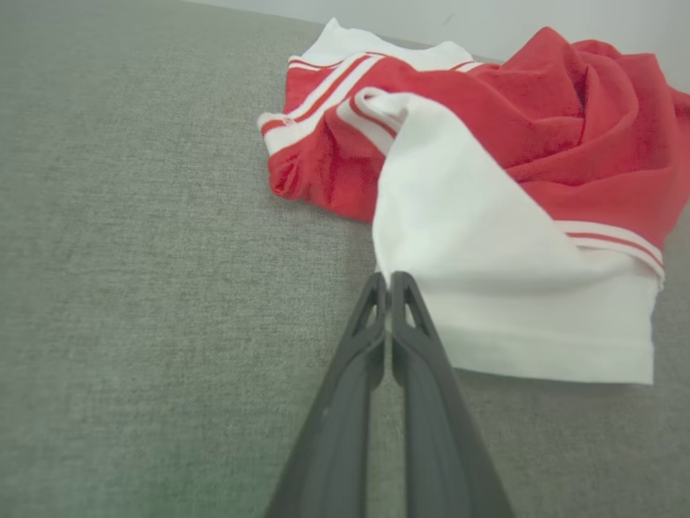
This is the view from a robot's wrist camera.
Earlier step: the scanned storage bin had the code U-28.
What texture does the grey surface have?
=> Fine woven texture
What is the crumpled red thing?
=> It is a garment with white parts.
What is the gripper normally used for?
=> It is used for grasping and holding objects.
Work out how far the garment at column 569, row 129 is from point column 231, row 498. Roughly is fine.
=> 22 cm
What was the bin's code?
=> The bin's code was U-28.
